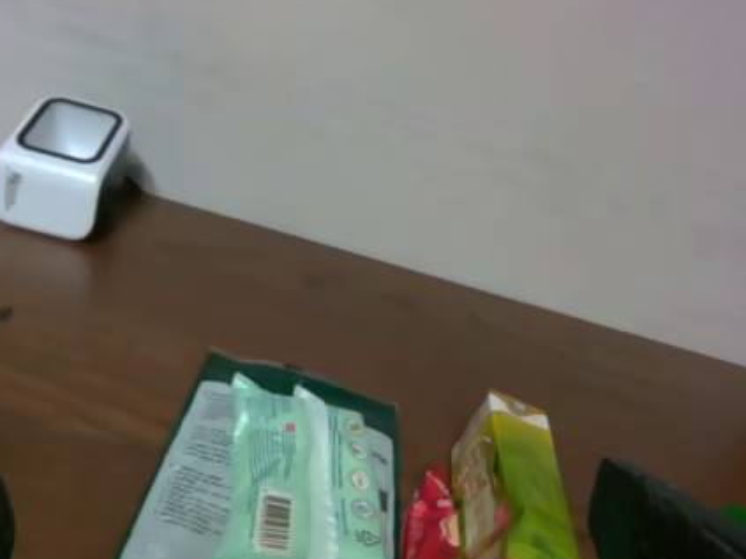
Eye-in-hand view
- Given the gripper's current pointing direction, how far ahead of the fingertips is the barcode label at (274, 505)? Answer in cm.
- 13.0cm
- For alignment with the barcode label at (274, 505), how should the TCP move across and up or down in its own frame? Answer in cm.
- 0.9cm to the left, 12.1cm down
